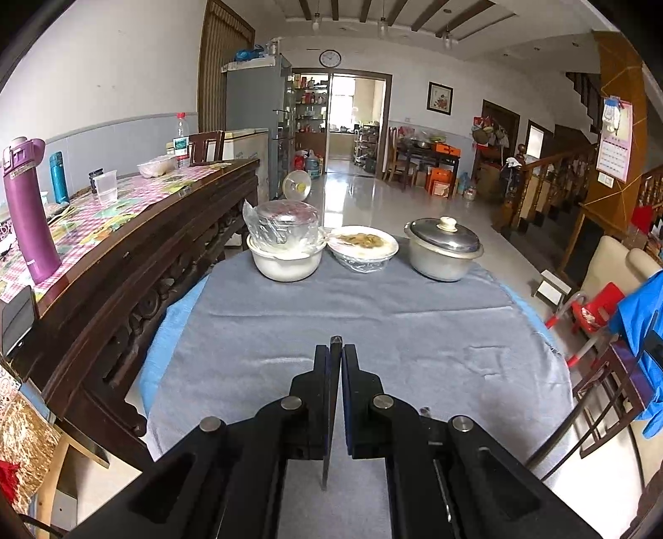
range to the spot at x=495, y=462:
45 mm
est. distance the spot at x=190, y=307 to the grey cloth near x=374, y=317:
378 mm
the grey cloth near x=374, y=317 z distance from camera:
498 mm
point-to-point distance the spot at x=410, y=344–the spot at x=455, y=129:
4973 mm
